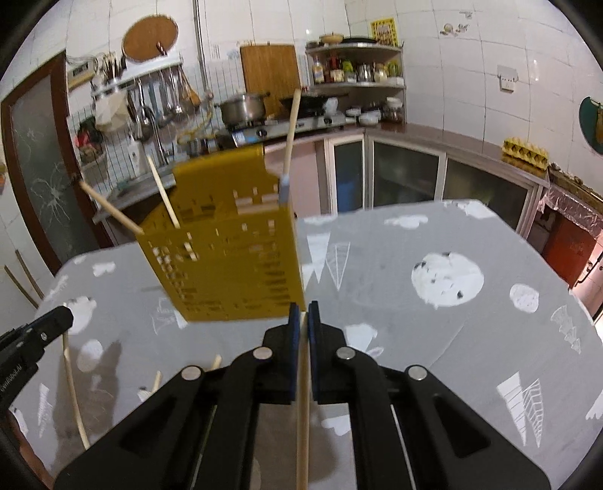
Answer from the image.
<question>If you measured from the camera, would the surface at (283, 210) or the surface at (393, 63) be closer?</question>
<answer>surface at (283, 210)</answer>
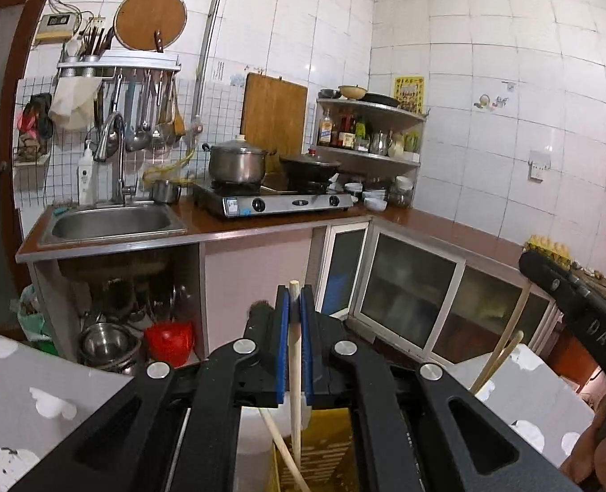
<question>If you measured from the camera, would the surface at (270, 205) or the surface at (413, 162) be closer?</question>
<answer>surface at (270, 205)</answer>
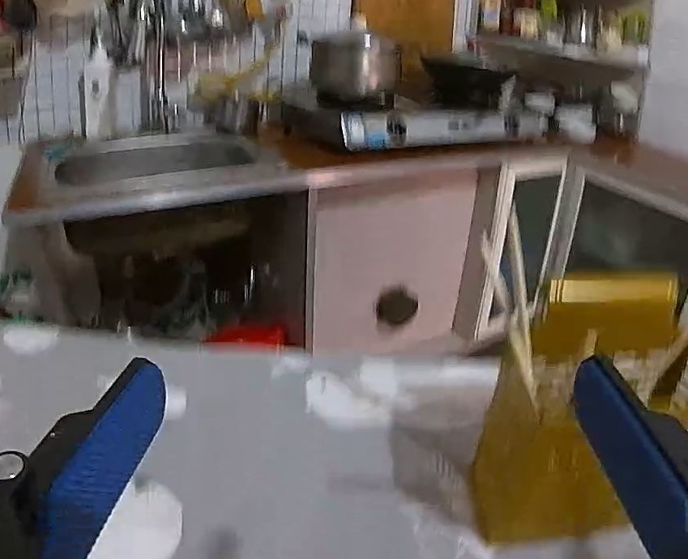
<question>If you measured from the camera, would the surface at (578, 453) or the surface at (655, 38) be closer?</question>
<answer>surface at (578, 453)</answer>
